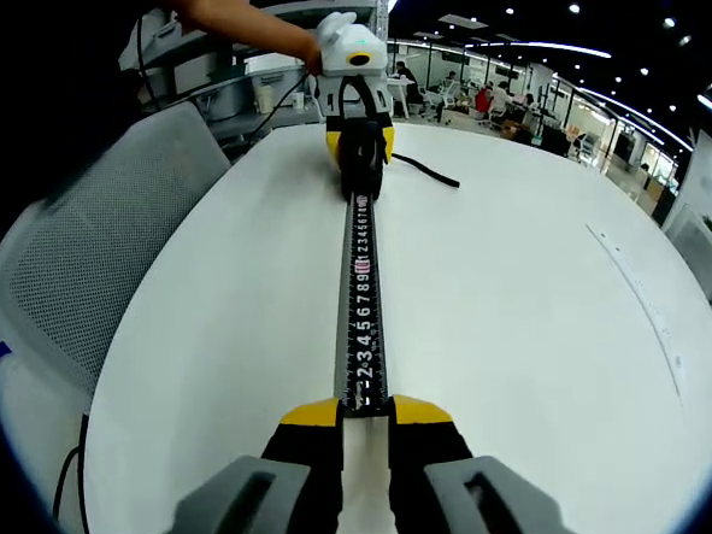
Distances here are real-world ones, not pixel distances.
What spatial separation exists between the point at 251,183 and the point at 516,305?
1.133 feet

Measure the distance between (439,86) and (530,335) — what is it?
20.745 feet

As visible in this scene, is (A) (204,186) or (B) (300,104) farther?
(B) (300,104)

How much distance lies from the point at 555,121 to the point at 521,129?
38.79 inches

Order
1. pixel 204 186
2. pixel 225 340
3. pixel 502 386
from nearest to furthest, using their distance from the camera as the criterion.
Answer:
pixel 502 386
pixel 225 340
pixel 204 186

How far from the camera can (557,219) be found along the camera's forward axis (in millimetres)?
272

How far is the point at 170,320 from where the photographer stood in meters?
0.164

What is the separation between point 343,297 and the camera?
175 mm

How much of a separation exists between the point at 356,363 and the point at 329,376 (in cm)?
2.1

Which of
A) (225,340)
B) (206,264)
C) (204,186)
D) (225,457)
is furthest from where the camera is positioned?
(204,186)

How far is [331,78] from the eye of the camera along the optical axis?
0.845ft

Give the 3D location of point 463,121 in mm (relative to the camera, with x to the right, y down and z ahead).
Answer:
(1935, -2732, 3876)

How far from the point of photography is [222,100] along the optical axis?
103.8 cm

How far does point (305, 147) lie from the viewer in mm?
425

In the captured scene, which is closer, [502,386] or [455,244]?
[502,386]

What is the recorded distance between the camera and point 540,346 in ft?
0.475

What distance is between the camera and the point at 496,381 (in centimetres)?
13.1

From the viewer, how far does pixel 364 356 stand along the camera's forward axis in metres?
0.135

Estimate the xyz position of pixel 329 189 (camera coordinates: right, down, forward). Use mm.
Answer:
(-32, -93, 298)

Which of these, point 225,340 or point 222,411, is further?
point 225,340

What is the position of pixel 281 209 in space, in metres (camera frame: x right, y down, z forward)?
(-0.083, -0.064, 0.270)

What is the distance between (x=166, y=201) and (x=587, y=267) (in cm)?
53.6

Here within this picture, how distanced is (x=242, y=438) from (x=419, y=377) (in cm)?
11.0
